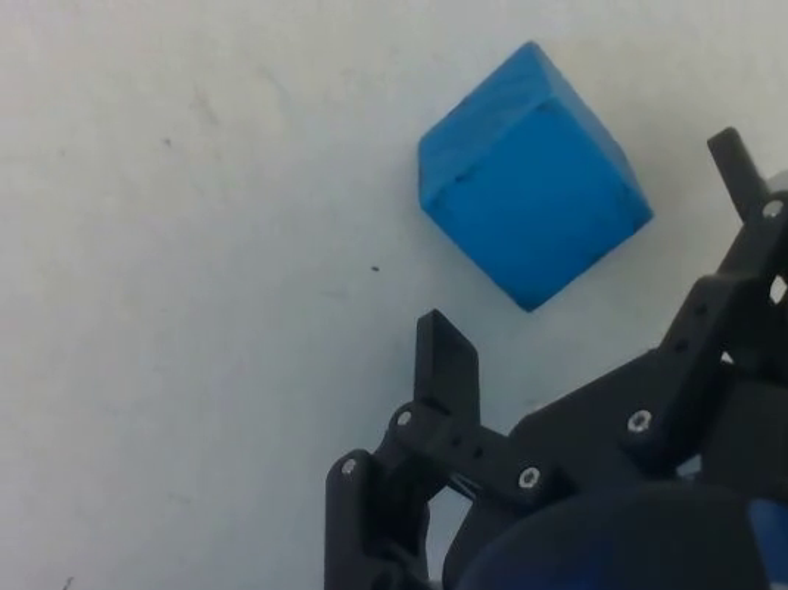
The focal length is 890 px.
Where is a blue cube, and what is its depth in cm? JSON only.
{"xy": [533, 172], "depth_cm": 24.9}
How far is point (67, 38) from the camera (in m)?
0.269
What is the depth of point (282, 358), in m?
0.338
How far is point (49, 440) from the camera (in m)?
0.355
